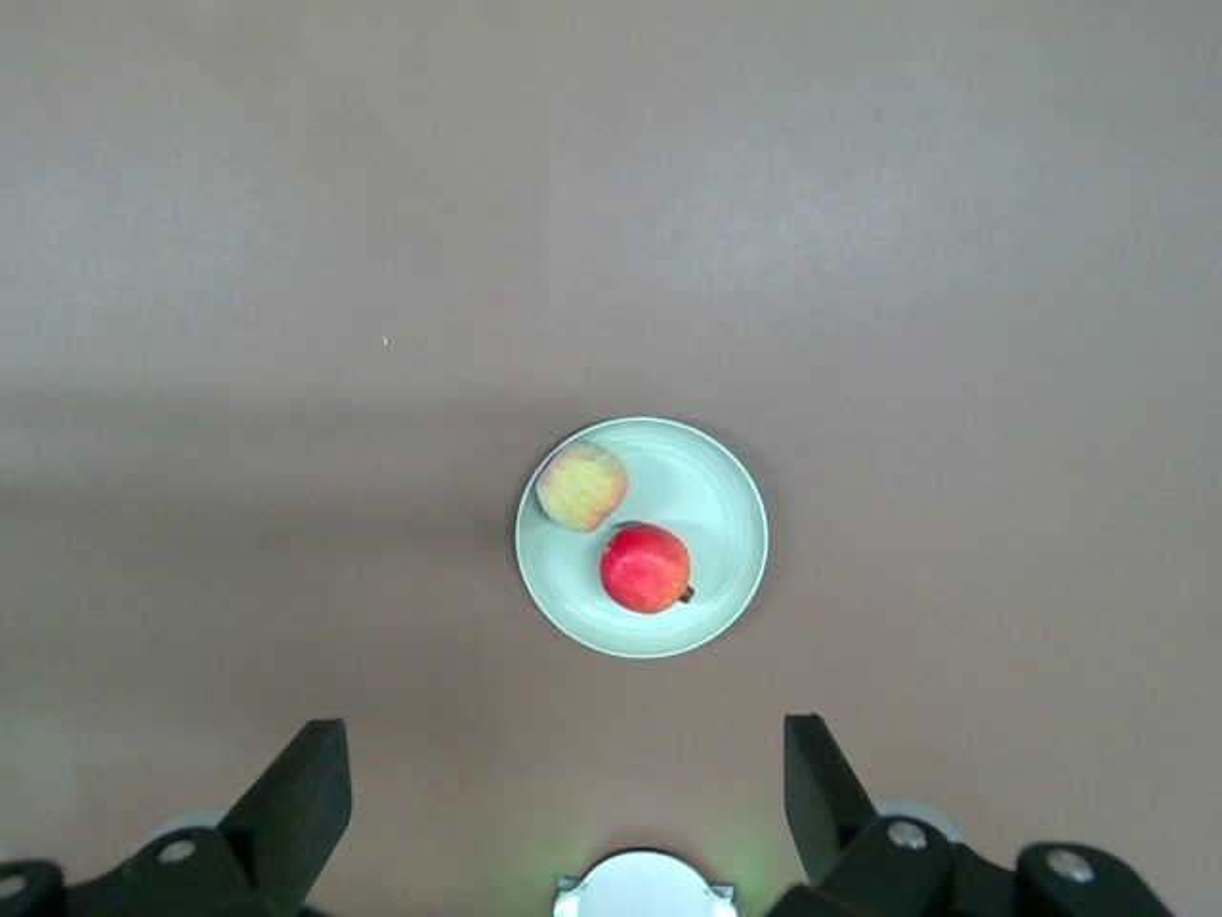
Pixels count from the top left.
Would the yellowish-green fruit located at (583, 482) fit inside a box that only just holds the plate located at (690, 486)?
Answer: yes
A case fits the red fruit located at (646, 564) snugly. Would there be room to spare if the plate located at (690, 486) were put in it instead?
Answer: no
